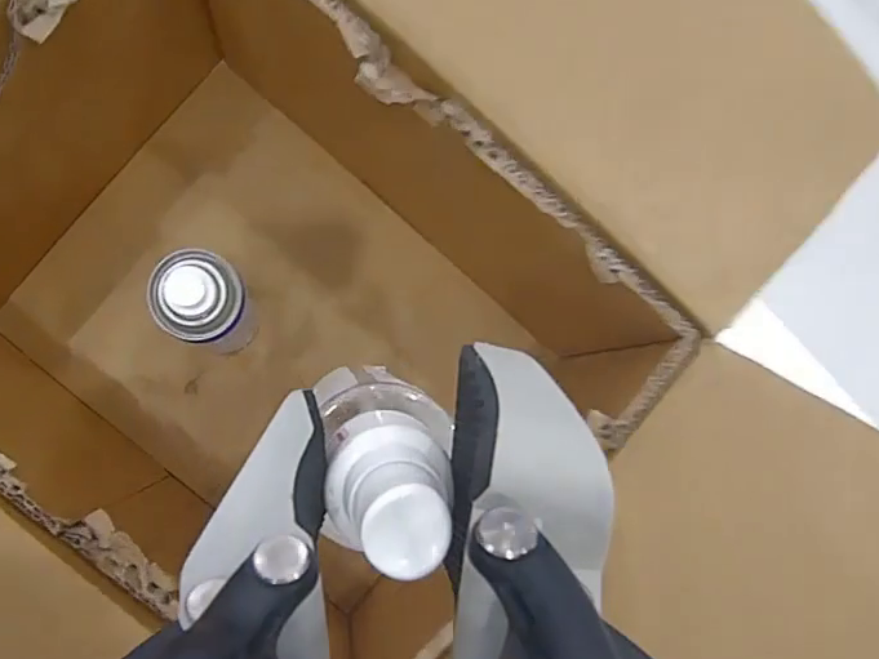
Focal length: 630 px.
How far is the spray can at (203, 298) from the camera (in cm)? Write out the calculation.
Real size ≈ 4.3 cm
Endpoints: (190, 342), (217, 256)
Size in pixels = sqrt((217 - 190)^2 + (342 - 256)^2) = 90 px
Distance = focal length * real size / size in pixels = 630 * 4.3 / 90 = 30.1 cm
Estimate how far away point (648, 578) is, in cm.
25.5
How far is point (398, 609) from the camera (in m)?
0.325
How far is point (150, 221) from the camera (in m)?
0.386
